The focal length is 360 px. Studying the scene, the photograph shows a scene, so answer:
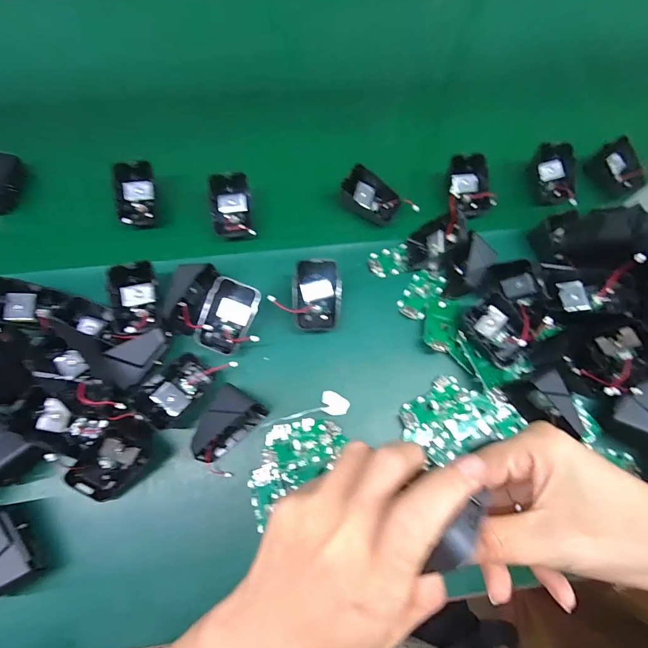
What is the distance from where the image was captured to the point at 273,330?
1.222 feet

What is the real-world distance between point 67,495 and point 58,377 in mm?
110

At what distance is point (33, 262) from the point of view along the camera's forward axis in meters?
0.786

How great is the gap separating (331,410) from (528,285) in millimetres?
230

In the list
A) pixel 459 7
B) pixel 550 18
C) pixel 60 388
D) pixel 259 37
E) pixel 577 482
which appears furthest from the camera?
pixel 259 37

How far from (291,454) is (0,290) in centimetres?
31.6

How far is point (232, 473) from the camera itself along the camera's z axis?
0.322 metres

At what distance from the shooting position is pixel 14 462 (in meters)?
0.294

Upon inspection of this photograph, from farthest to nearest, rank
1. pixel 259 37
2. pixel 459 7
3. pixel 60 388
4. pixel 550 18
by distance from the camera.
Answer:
pixel 259 37
pixel 459 7
pixel 550 18
pixel 60 388

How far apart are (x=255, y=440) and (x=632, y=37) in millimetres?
779

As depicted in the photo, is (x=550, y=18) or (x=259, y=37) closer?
(x=550, y=18)

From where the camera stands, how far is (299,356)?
0.366m

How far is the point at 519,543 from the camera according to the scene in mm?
159

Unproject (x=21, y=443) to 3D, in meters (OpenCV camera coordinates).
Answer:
(-0.256, 0.102, 0.300)

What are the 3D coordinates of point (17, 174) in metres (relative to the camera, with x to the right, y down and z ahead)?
(-0.347, -0.169, 0.404)

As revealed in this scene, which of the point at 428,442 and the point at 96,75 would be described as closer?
the point at 428,442

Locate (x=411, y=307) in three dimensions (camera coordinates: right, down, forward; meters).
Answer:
(0.094, -0.017, 0.381)

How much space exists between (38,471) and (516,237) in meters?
0.546

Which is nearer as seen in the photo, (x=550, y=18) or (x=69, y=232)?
(x=550, y=18)

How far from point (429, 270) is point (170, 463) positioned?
12.77 inches

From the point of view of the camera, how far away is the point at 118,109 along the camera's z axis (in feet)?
2.593

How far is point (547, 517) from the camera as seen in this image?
0.536 ft

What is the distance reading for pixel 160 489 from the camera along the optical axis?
31.9 centimetres
